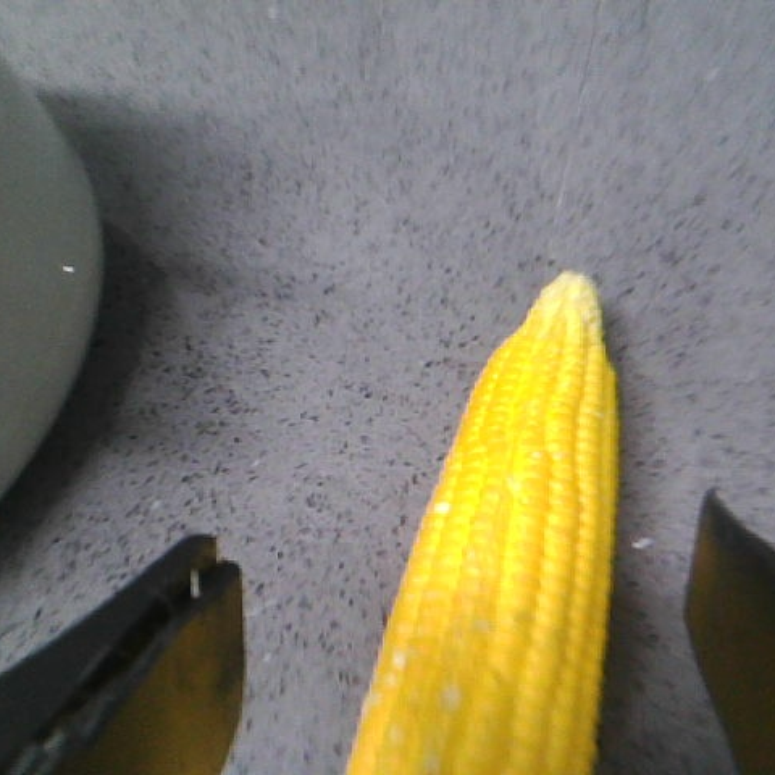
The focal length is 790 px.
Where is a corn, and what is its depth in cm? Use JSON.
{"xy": [504, 567], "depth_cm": 17.9}
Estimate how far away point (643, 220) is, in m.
0.283
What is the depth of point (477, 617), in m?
0.173
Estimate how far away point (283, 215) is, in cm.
30.8
